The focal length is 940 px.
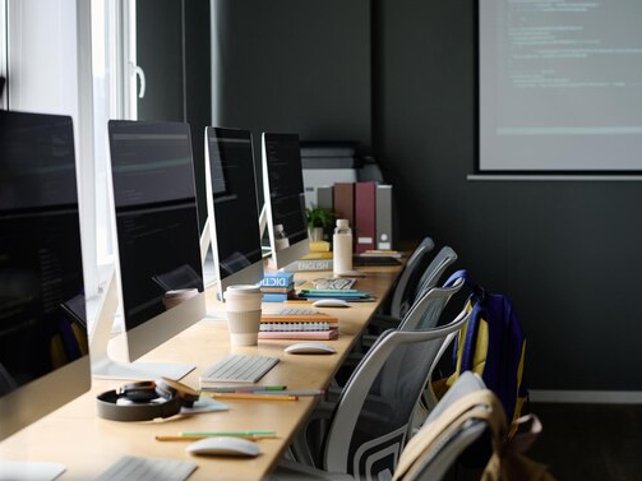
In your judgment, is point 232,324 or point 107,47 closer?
point 232,324

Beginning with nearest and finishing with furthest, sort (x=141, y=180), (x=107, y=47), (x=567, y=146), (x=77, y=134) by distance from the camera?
(x=141, y=180), (x=77, y=134), (x=107, y=47), (x=567, y=146)

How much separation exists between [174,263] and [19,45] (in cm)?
126

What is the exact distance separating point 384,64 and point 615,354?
2.00 meters

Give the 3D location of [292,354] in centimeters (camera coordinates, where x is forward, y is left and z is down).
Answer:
(227, 7, 27)

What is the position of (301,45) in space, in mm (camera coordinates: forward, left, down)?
(5066, 103, -1054)

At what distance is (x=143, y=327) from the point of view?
183 centimetres

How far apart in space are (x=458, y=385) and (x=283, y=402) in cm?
56

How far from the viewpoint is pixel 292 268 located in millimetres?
4021

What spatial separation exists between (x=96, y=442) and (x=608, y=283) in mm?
4016

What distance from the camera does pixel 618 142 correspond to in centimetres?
496

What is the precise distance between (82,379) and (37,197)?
0.31 meters

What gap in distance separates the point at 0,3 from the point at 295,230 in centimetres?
134

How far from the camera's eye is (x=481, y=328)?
290 centimetres

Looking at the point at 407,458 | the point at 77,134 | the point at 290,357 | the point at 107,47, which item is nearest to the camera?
the point at 407,458

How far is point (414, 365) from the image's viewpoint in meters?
2.09

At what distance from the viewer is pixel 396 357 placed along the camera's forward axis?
2.05m

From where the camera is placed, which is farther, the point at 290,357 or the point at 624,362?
the point at 624,362

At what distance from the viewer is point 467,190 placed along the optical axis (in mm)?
5066

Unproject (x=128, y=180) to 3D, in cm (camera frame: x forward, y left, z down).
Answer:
(179, 37, -11)

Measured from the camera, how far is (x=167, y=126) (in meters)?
2.03

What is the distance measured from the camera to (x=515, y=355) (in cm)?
296

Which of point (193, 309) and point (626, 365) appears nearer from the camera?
point (193, 309)
